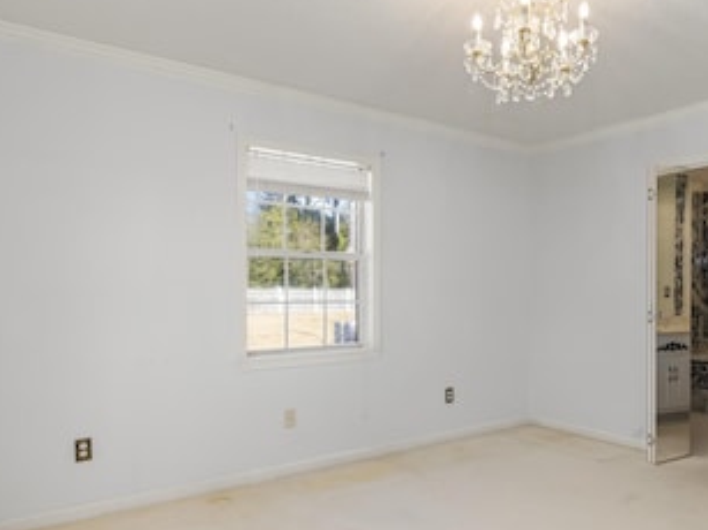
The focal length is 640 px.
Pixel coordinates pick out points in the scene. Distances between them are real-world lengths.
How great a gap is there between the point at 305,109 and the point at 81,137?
4.38 feet

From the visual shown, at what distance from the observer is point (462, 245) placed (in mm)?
4976

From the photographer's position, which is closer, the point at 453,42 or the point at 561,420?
the point at 453,42

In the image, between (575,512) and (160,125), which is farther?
(160,125)

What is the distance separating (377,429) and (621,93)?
2774 millimetres

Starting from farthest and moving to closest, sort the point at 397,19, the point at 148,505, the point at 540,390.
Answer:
the point at 540,390
the point at 148,505
the point at 397,19

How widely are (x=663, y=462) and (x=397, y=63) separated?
122 inches

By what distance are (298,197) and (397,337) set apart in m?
1.22

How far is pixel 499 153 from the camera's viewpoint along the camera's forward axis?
521 cm

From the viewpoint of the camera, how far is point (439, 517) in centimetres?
322

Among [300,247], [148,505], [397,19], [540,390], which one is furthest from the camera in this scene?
[540,390]

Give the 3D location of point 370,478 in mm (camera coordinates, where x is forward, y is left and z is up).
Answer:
(3947, -119, -1346)

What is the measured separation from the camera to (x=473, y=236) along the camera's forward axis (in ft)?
16.5

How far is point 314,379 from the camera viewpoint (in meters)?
4.22

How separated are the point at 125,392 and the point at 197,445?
51 centimetres

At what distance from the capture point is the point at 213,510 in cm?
347

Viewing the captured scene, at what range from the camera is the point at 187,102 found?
3.88 metres

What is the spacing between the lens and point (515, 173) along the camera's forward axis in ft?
17.4

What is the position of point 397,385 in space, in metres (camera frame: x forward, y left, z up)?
(4.59, -0.34, -0.89)

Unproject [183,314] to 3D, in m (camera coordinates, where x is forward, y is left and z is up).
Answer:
(3.79, 0.94, -0.29)

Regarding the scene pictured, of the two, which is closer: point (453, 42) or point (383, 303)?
point (453, 42)

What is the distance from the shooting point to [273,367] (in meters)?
4.07

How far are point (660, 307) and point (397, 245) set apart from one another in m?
2.59
